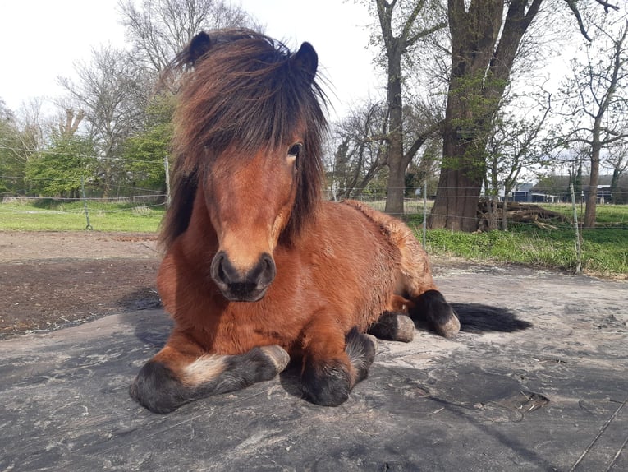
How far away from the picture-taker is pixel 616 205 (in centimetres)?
2139

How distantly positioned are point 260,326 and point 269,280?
59 cm

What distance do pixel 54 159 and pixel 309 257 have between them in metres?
33.7

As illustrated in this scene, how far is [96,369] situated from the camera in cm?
251

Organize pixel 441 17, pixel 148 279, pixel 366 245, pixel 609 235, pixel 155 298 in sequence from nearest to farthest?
pixel 366 245 → pixel 155 298 → pixel 148 279 → pixel 609 235 → pixel 441 17

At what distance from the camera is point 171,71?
108 inches

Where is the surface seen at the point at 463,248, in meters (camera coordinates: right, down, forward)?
(3.91, 0.33, 10.62)

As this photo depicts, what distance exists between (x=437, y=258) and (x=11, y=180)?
125 ft

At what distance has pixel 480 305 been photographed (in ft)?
13.5

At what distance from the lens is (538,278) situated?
21.2 feet

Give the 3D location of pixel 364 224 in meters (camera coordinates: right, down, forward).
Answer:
(0.50, -0.11, 3.97)

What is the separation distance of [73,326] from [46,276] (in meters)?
3.04

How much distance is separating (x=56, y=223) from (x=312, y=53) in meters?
19.2

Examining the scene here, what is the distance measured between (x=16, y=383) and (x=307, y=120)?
2.23 metres

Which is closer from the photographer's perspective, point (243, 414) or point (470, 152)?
point (243, 414)

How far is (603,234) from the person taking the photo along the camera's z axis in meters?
12.1

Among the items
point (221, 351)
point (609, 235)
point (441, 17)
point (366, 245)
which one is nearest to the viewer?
point (221, 351)

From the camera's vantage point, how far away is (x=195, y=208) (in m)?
2.52

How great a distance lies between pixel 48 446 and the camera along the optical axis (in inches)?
63.6

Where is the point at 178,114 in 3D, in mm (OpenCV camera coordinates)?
(-840, -751, 2513)

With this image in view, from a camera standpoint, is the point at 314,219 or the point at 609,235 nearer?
the point at 314,219

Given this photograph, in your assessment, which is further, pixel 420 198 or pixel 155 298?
pixel 420 198

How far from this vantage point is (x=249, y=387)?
2.13 meters
